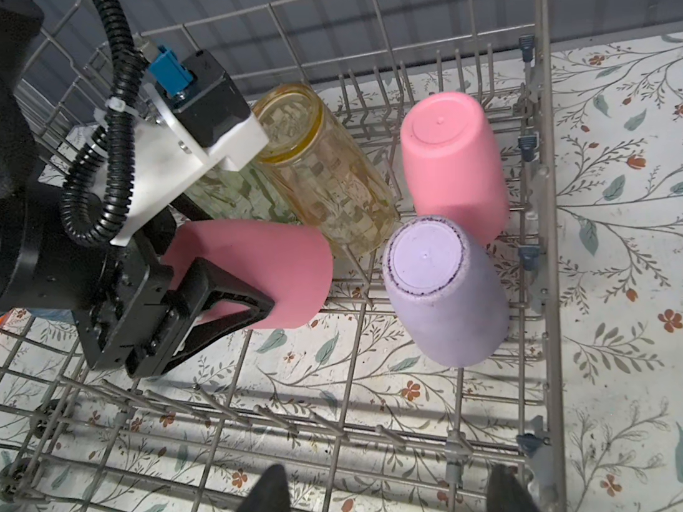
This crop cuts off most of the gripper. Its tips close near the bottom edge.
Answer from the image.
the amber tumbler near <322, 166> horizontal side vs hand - left
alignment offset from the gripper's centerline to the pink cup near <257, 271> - left by 8.1 cm, down by 4.8 cm
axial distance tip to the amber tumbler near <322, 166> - 21.5 cm
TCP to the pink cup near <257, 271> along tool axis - 17.5 cm
